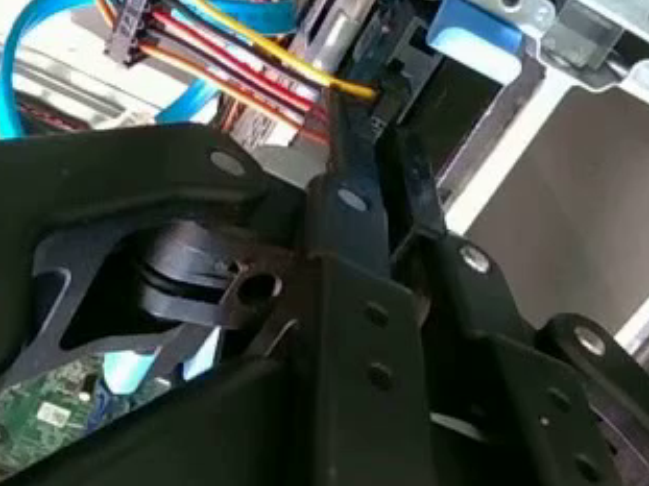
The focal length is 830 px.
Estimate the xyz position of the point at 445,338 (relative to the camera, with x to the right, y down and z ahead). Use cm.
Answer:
(1.6, 1.3, 11.1)

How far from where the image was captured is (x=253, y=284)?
0.371ft

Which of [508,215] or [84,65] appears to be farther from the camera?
[84,65]

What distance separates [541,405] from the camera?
0.304ft

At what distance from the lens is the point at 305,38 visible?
189 millimetres

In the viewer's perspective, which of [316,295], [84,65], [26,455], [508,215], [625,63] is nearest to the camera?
[316,295]

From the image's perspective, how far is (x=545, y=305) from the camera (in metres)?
0.24

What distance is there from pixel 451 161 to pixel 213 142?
0.06m

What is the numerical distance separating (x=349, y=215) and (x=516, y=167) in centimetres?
18.9

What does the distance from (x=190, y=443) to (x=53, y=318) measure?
0.03 m

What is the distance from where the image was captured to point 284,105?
0.508ft

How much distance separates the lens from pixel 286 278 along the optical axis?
110mm

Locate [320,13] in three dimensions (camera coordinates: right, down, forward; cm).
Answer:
(-0.1, -5.4, 19.2)

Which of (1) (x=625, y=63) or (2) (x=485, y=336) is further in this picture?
(1) (x=625, y=63)

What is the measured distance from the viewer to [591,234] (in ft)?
0.76

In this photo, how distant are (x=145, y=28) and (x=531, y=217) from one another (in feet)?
0.52

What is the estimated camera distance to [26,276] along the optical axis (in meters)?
0.08

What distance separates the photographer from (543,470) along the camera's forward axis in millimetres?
83

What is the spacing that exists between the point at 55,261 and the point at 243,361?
23 mm

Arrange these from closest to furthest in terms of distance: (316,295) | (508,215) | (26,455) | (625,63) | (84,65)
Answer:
(316,295), (625,63), (508,215), (84,65), (26,455)

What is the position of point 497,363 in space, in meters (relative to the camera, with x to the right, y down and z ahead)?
(0.020, 0.014, 0.098)

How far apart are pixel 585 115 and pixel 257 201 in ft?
0.57

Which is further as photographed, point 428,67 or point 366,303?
point 428,67
